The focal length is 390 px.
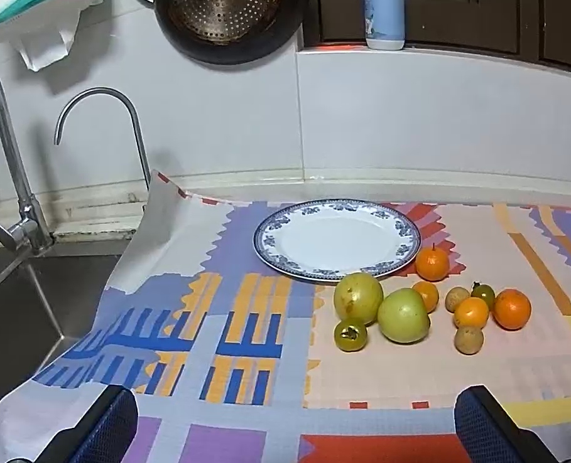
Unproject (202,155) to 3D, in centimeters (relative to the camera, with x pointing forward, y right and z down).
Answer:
(61.9, -13.6, -12.6)

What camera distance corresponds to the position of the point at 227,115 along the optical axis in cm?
58.3

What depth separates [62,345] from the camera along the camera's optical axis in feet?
1.38

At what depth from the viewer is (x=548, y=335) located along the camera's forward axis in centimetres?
31.5

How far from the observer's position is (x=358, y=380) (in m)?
0.30

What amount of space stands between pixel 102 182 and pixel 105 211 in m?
0.05

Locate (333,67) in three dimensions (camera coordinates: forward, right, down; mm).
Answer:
(528, 68, -242)

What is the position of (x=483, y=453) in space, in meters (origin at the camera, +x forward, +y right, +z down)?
(0.078, 0.052, 0.056)

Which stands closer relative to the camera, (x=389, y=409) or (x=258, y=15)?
(x=389, y=409)

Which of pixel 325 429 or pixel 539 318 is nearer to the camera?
pixel 325 429

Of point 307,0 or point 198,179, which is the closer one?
point 307,0

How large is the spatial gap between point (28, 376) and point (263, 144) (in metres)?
0.47

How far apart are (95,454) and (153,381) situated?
10.38 inches

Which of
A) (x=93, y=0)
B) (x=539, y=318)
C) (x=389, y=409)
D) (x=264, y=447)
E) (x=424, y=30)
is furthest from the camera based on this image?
(x=424, y=30)

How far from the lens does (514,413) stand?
244 mm

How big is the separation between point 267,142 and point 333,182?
12.0 centimetres

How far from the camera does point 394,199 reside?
0.59 m

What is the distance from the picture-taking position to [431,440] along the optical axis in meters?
0.24

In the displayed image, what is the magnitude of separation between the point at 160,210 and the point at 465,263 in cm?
43.1

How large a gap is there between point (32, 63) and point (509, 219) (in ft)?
2.70

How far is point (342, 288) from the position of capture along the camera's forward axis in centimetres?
35.3

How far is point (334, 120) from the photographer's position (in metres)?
0.57

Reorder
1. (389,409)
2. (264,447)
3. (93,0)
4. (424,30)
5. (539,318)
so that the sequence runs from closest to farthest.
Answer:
(264,447) → (389,409) → (539,318) → (93,0) → (424,30)
